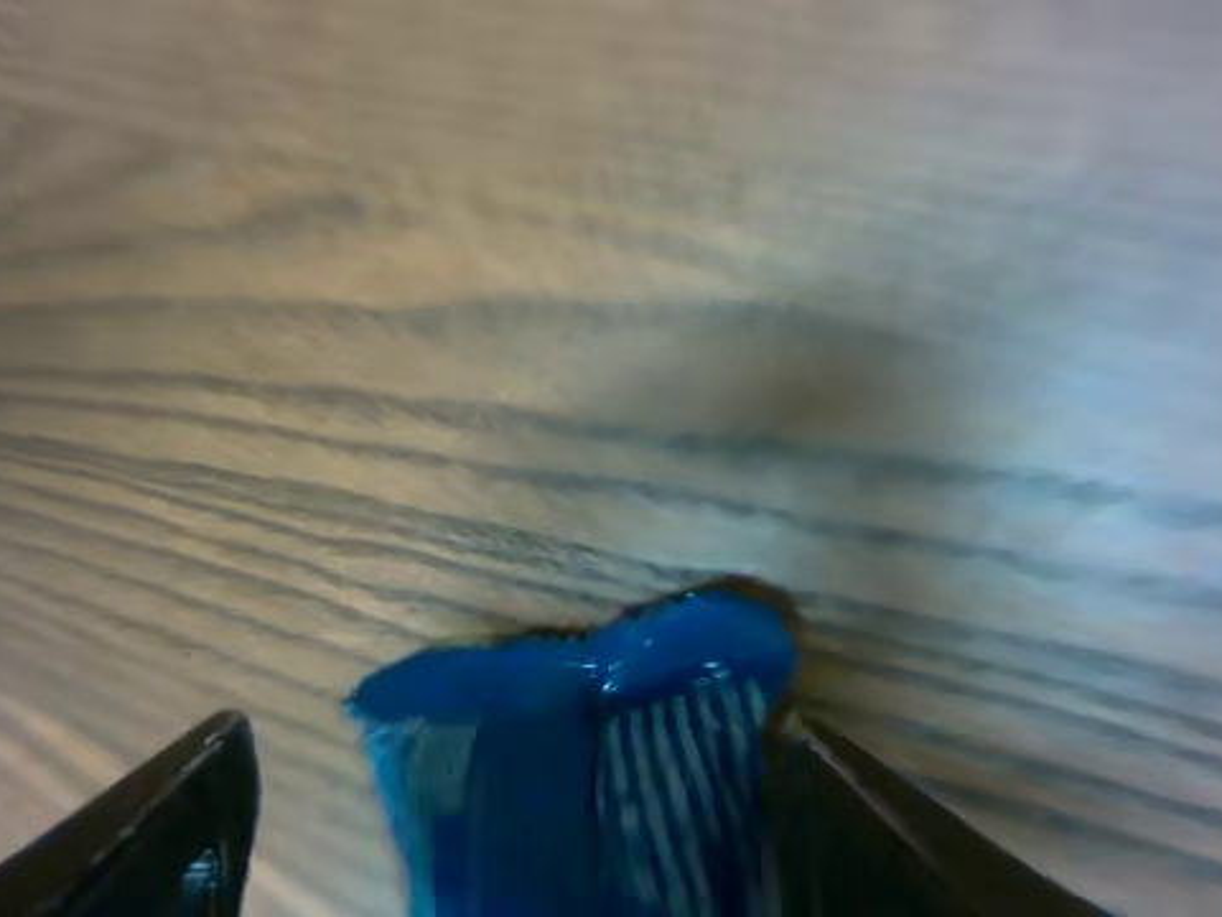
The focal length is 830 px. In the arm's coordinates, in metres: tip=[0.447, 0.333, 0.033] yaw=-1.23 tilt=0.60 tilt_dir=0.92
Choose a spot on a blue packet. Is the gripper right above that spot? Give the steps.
Blue packet: at (563, 750)
Going straight down, the gripper lands at: (553, 721)
Gap right in the picture ~ 0.001 m
Gap up in the picture ~ -0.003 m
Picture right, in the arm's axes = (cos(yaw), sin(yaw)) = (cos(-1.23), sin(-1.23)) = (0.334, -0.942)
Picture up, in the arm's axes = (-sin(yaw), cos(yaw)) = (0.942, 0.334)
Move = gap right * picture right + gap up * picture up = 0.001 * (0.334, -0.942) + (-0.003) * (0.942, 0.334) = (-0.002, -0.002) m
New position = tip + move = (0.447, 0.333) + (-0.002, -0.002) = (0.445, 0.331) m
Length of the move = sqrt((-0.002)**2 + (-0.002)**2) = 0.003 m
Lined up (within 0.02 m)? 0.003 < 0.02, so yes
